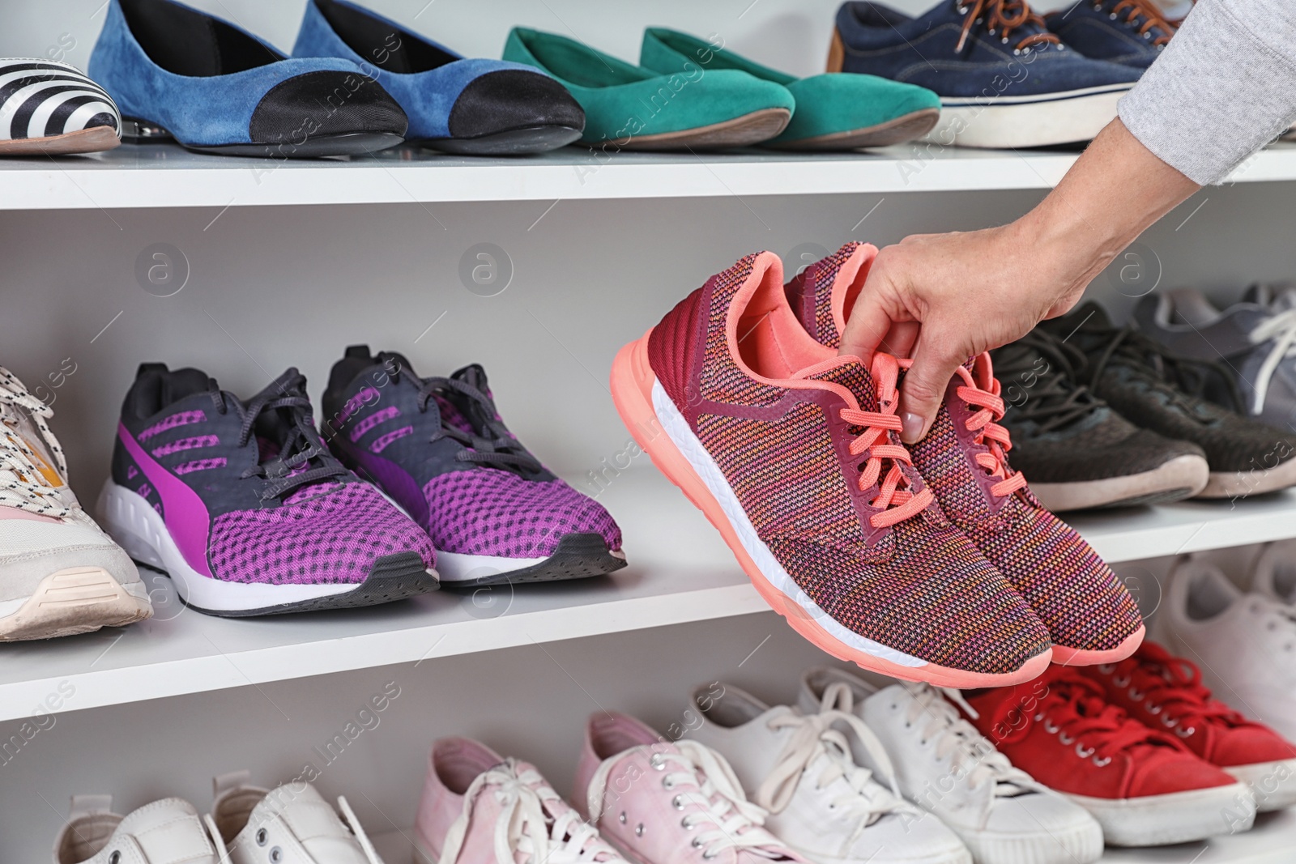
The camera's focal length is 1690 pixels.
Q: Of the pair of coral knit sneaker near 861,488 and the black sneaker near 1084,434, which sits deeper in the scene?
A: the black sneaker
Q: I want to know how far the spot at 504,295 is from the camera. Roughly is fine.
A: about 114 cm
Q: Judging from the image, how far is the black sneaker near 1084,434 from the purple and black sneaker near 252,503? Roughly is fine.
A: about 54 cm
